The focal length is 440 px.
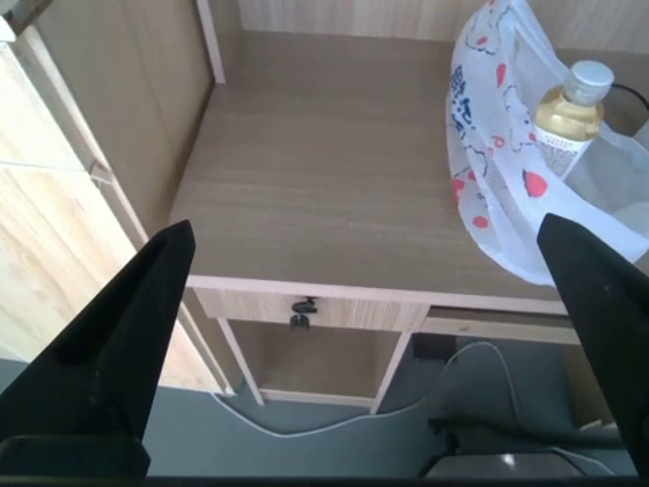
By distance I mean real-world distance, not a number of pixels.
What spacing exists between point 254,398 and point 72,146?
2.705ft

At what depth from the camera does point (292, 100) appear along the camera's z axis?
64.0 cm

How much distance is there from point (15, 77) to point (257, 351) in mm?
681

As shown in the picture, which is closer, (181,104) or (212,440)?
(181,104)

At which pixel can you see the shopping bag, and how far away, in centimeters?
[499,149], 46.5 centimeters

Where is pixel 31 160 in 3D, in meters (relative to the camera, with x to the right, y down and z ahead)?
(-0.263, -0.075, 0.405)

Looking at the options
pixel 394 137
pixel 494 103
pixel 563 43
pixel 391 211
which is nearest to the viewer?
pixel 494 103

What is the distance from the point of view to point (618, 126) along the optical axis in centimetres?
62.8

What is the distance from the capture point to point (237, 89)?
2.137ft

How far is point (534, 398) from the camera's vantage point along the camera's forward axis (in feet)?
3.589

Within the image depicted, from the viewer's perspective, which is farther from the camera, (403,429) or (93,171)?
(403,429)

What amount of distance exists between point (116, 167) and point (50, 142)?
0.217 feet

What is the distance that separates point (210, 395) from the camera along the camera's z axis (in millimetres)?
1075

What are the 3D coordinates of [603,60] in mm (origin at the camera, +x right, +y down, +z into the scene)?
(431, -284, 711)

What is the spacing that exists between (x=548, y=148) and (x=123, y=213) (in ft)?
1.433

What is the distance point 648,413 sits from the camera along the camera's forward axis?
85 millimetres

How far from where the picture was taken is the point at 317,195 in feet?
1.777

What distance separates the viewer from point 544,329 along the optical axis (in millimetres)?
556
